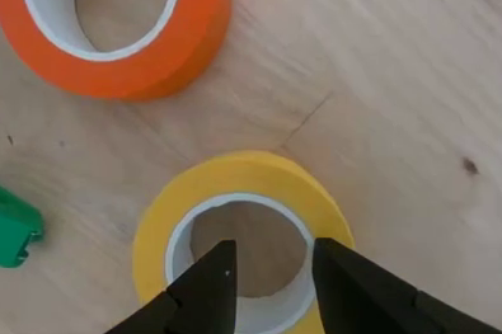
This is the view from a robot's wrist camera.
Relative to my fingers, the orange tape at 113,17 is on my left.
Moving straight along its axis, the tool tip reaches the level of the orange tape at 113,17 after 0.8 in.
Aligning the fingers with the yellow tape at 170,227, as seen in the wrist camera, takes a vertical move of 0.4 in up.
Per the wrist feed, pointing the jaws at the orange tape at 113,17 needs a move up.
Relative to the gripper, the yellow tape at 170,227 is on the left.
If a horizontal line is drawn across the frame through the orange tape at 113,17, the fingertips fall below it.
